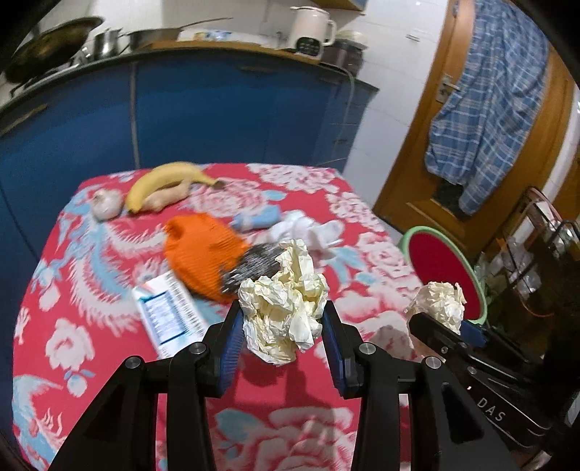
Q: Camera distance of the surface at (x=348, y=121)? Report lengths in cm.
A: Maybe 107 cm.
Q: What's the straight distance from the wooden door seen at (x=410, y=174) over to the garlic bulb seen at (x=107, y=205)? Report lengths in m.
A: About 1.37 m apart.
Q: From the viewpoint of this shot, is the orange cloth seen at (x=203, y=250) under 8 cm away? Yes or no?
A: no
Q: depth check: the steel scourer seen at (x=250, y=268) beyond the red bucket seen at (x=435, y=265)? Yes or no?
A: no
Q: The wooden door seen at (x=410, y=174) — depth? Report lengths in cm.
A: The camera is 112 cm from the wooden door seen at (x=410, y=174).
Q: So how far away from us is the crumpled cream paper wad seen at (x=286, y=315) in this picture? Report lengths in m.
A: I'd say 0.10 m.
